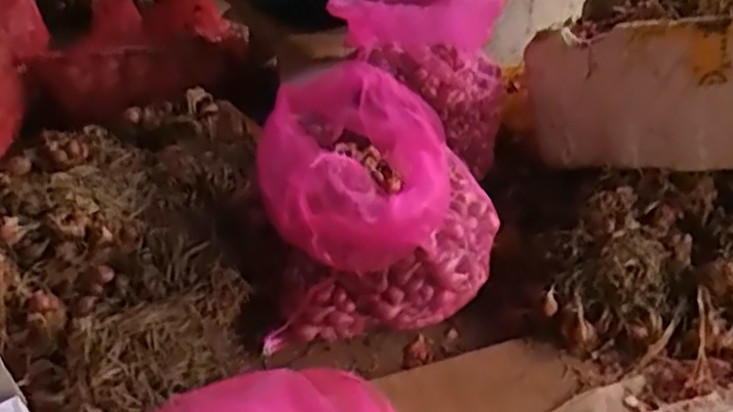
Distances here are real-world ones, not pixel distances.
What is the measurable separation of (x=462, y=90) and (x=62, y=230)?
708 millimetres

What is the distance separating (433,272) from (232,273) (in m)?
0.321

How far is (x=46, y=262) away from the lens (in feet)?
3.475

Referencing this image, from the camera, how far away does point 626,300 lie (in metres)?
1.121

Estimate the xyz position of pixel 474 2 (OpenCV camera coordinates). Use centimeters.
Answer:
(19.9, -37.5, 133.7)

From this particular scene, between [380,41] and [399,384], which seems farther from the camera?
[380,41]

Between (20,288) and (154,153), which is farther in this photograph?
(154,153)

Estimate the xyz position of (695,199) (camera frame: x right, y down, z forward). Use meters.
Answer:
(0.607, -0.012, 1.342)

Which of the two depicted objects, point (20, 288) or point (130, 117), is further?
point (130, 117)

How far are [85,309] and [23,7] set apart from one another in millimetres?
827

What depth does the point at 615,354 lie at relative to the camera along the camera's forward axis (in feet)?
3.658

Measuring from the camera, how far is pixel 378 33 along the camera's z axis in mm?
1356

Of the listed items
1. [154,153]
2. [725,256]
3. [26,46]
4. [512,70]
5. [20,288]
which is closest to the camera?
[20,288]

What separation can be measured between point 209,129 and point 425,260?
555 millimetres

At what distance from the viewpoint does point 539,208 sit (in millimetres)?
1398

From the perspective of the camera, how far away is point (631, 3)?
59.62 inches

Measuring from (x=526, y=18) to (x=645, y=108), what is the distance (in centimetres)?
59.6

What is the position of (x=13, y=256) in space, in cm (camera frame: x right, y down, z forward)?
(-51.7, 7.5, 106.6)

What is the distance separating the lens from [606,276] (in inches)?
44.23

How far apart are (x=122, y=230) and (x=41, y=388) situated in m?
0.247

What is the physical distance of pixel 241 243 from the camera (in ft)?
4.107

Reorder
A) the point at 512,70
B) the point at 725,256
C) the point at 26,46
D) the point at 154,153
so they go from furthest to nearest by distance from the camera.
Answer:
the point at 512,70
the point at 26,46
the point at 154,153
the point at 725,256

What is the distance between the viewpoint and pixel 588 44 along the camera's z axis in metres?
1.331
